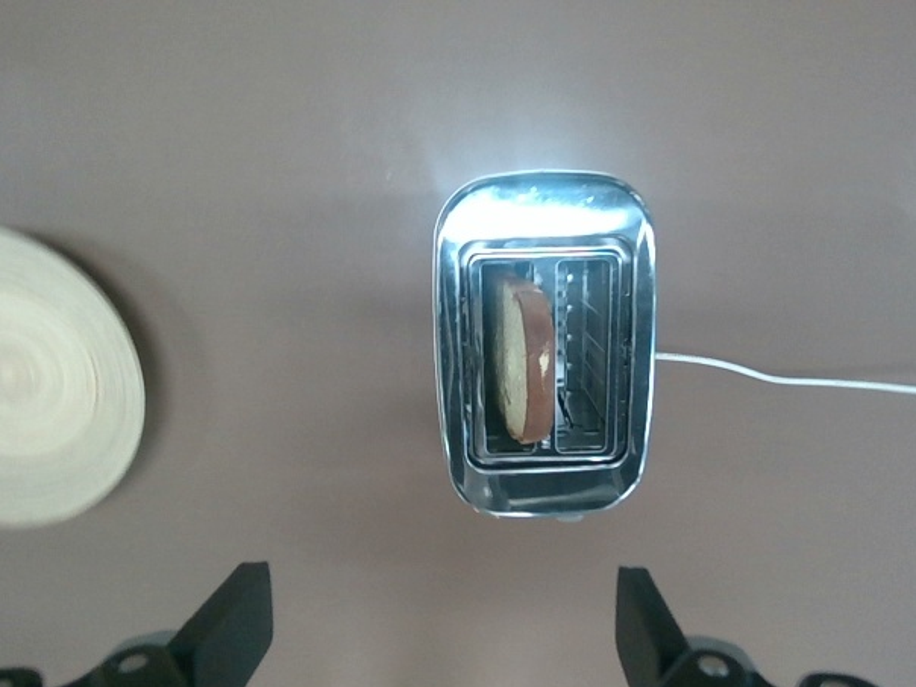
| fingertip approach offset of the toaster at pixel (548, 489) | 0.265 metres |
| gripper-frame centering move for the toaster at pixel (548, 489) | 0.057 metres right, 0.062 metres down |
